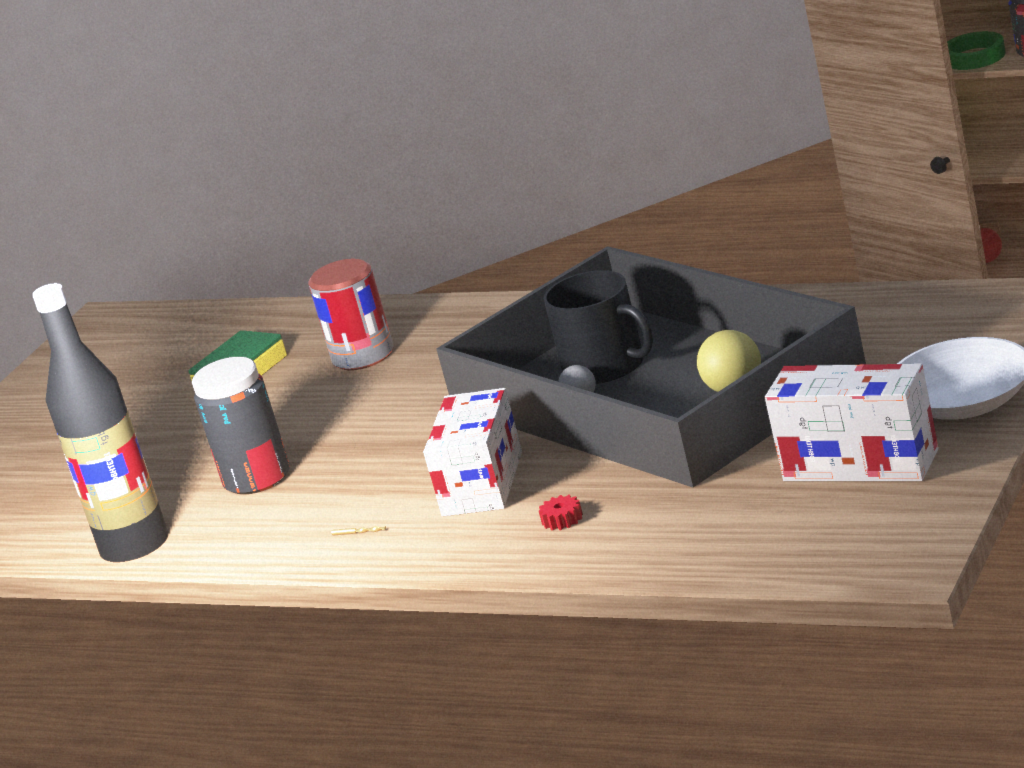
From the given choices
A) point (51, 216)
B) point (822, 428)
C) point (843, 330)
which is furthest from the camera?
point (51, 216)

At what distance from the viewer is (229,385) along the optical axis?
2901mm

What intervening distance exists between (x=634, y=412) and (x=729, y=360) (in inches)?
5.84

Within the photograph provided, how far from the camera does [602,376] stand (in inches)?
117.62

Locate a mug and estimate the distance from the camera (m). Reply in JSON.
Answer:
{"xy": [597, 324], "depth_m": 2.960}

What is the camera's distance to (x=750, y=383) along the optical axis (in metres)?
2.771

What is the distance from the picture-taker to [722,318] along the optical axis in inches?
118.83

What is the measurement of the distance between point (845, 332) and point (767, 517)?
0.277m

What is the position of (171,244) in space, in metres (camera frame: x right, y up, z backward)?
(-0.654, 0.268, -5.324)

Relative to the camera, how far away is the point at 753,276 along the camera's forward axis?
5.233m

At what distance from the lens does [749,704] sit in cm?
397.2

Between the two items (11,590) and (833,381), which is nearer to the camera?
(833,381)

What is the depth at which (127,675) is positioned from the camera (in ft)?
14.635

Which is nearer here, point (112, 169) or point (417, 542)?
point (417, 542)

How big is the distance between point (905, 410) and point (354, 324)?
766 millimetres

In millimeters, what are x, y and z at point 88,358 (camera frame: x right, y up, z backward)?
(-431, 26, -2818)

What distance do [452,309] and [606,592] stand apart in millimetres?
727

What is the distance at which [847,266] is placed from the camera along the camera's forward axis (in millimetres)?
5175
